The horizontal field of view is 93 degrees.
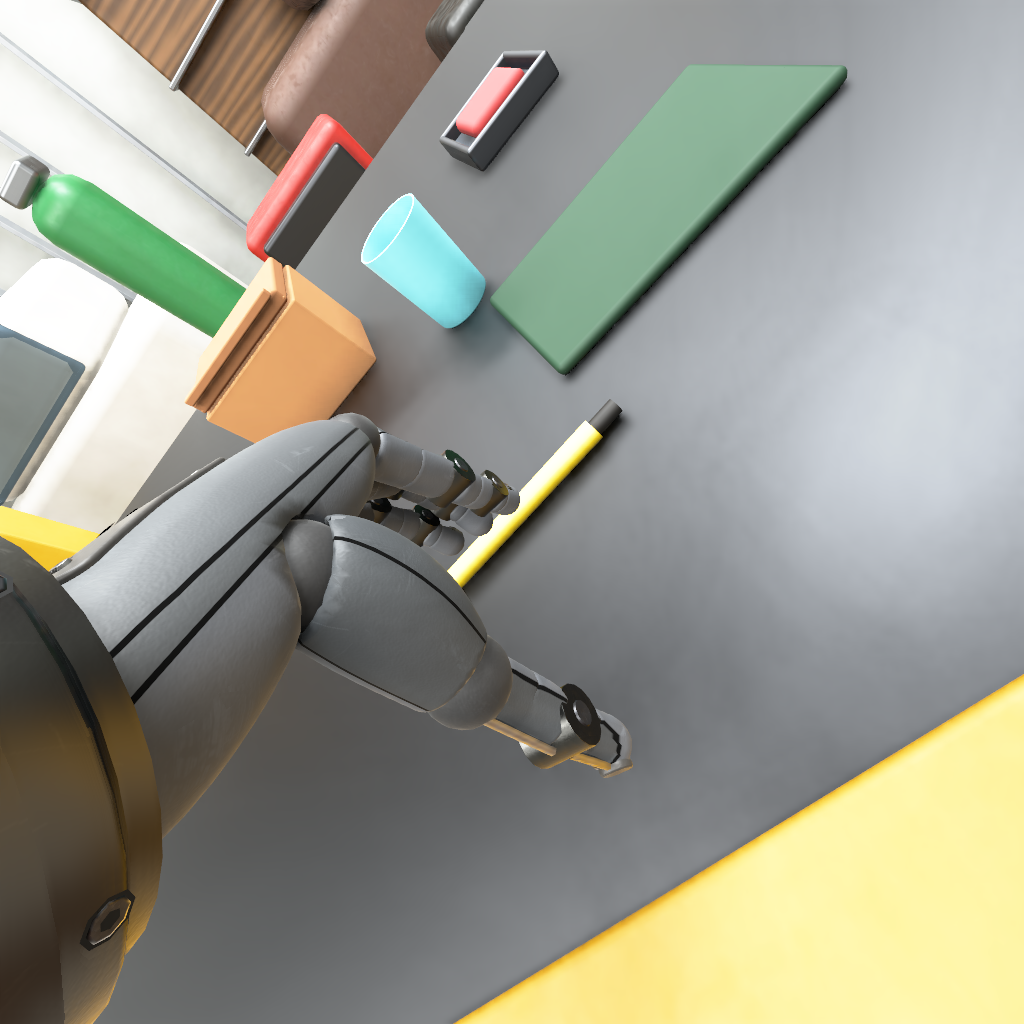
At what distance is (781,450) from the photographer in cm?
21.4

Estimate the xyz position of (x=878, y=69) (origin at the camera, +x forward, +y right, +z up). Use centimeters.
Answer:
(25.8, 19.4, 23.4)

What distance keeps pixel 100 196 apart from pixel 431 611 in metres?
2.443

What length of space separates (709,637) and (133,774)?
200mm

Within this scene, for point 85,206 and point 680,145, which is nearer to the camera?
point 680,145

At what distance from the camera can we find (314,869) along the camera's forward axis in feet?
0.984

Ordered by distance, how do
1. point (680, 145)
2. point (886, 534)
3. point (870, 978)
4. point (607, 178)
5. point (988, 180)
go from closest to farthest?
point (870, 978)
point (886, 534)
point (988, 180)
point (680, 145)
point (607, 178)

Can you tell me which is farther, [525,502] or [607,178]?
[607,178]

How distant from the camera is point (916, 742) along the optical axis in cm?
14.7

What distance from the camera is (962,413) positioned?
6.99 inches

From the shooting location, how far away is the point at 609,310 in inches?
12.09

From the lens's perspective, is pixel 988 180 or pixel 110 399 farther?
pixel 110 399

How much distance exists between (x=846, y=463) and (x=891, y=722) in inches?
3.78

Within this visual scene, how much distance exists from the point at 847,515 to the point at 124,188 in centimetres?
452.9

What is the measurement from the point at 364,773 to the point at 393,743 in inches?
1.17

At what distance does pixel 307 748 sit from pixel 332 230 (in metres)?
0.890

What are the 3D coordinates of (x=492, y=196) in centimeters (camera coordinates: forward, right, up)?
(50.6, -2.0, 32.7)

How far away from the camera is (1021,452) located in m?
0.163

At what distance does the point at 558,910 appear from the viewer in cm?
20.1

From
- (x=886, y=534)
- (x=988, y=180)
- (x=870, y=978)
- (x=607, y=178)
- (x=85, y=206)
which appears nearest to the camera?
(x=870, y=978)

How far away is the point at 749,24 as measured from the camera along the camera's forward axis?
342 mm

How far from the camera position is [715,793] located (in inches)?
7.15

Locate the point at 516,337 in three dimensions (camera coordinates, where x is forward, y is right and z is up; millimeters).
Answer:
(380, 4, 136)
